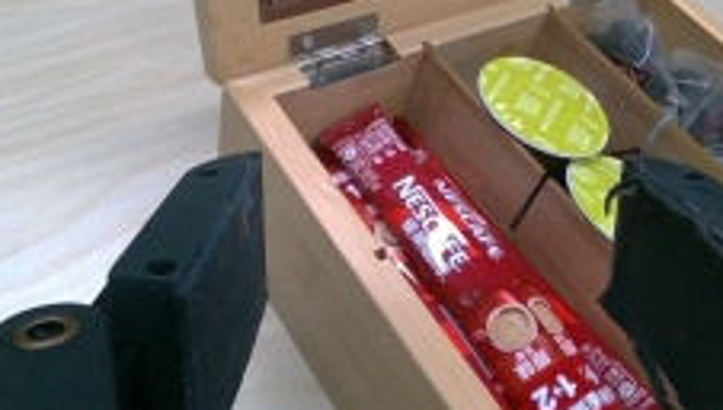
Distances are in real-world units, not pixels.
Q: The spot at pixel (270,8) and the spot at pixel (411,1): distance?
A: Around 59 millimetres
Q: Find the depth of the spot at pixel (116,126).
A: Around 304 millimetres
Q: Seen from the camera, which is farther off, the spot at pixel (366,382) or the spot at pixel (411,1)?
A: The spot at pixel (411,1)
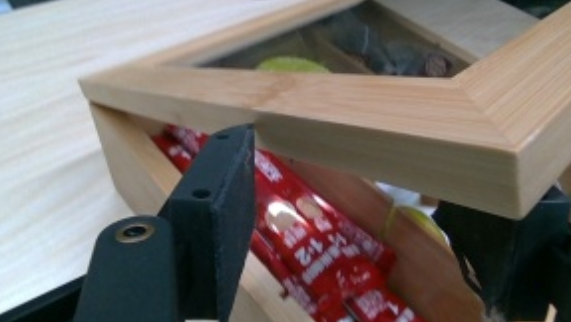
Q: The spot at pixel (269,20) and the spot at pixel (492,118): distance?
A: Around 240 millimetres
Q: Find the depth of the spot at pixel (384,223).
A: Around 211 millimetres
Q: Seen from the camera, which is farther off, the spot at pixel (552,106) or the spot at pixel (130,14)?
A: The spot at pixel (130,14)
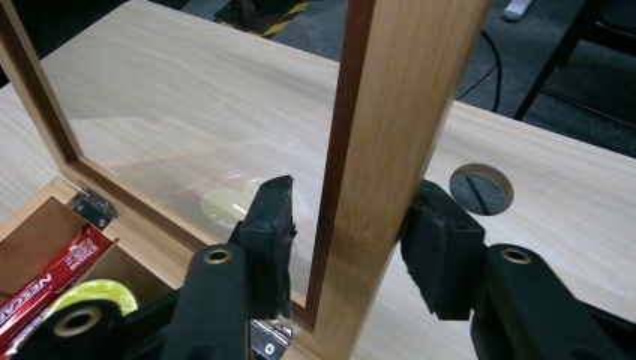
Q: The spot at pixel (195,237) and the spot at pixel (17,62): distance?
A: Around 129 millimetres
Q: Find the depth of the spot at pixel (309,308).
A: Around 117 millimetres
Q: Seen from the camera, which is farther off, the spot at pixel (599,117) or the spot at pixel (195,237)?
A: The spot at pixel (599,117)
